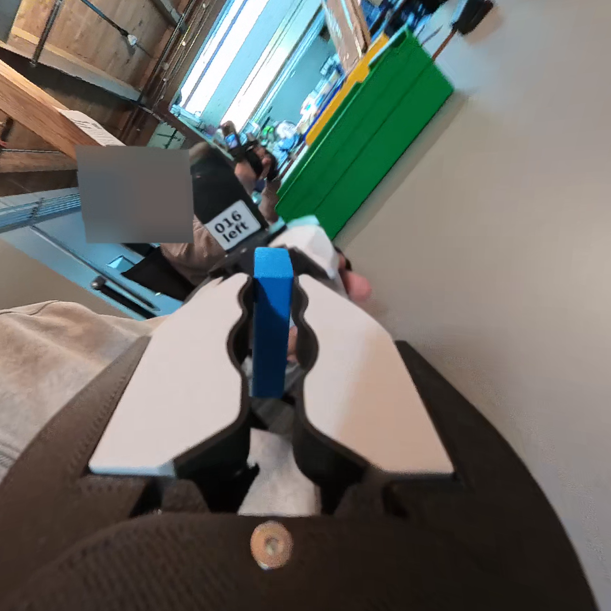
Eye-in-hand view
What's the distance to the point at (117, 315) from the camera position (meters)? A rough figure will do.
Roughly 3.95 meters.
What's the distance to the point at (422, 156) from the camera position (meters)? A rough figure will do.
Roughly 0.44 meters.
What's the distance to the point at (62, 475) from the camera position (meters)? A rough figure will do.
Roughly 0.06 meters.
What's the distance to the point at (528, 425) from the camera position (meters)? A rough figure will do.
Roughly 0.15 meters.
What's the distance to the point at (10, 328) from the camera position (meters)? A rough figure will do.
Roughly 0.33 meters.
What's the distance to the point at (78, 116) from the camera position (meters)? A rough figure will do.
Roughly 1.80 meters.
